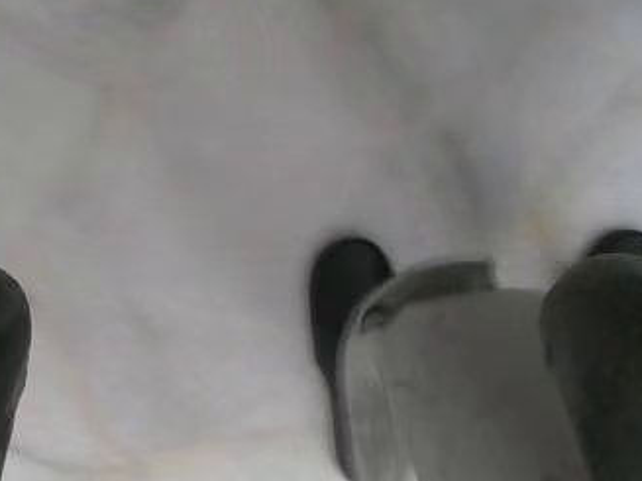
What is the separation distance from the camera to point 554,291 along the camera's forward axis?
106 millimetres

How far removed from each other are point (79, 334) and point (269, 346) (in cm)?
14.8

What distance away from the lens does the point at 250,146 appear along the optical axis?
58.9 cm

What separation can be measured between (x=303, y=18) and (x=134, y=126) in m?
0.15

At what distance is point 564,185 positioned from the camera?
23.76 inches

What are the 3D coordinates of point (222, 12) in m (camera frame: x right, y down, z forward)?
(-0.072, -0.165, 0.577)

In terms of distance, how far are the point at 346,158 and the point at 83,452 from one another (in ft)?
1.01

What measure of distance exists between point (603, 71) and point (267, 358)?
0.32m

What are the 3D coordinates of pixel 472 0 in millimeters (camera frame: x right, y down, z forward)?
(106, -170, 584)

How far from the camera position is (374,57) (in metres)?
0.59

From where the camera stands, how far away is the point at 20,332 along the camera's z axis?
0.305ft

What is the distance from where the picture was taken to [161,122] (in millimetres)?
584

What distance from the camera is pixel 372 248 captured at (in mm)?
598

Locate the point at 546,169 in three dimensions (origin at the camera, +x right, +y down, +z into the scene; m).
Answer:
(0.162, -0.051, 0.601)

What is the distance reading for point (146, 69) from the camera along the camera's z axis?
0.58 m

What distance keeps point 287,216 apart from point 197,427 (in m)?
0.18

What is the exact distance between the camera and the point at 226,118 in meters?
0.59

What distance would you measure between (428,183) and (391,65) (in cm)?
9.0
